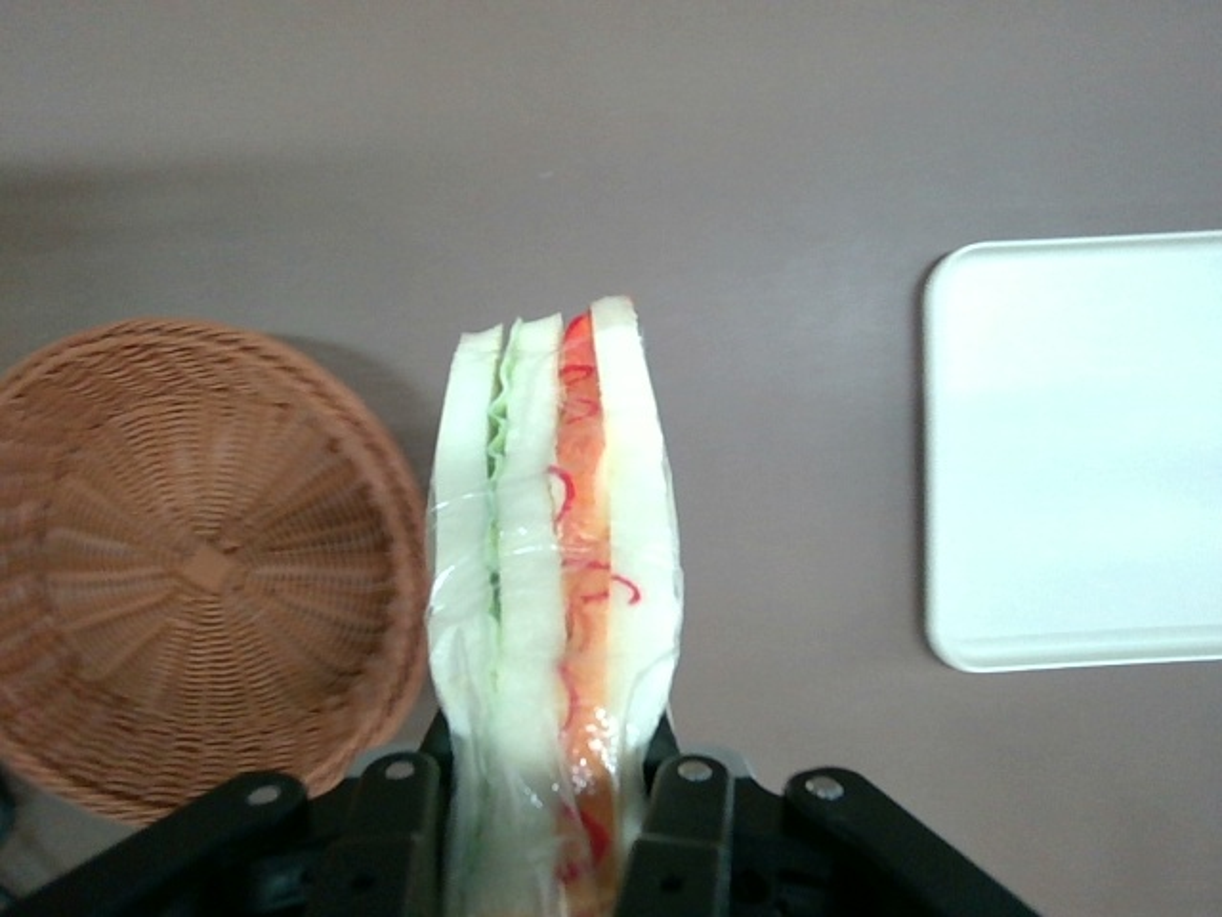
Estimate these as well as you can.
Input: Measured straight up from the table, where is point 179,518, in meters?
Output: About 0.018 m.
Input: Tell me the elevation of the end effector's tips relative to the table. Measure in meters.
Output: About 0.302 m.
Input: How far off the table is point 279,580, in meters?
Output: About 0.017 m.
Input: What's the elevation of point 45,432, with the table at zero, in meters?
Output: About 0.032 m.
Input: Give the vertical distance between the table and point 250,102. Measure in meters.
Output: About 0.000 m.
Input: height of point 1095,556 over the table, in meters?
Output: About 0.000 m.
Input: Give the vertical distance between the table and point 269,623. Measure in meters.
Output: About 0.016 m.
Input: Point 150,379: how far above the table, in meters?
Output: About 0.027 m.
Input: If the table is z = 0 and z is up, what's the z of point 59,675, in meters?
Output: About 0.023 m.
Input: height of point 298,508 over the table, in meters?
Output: About 0.018 m.
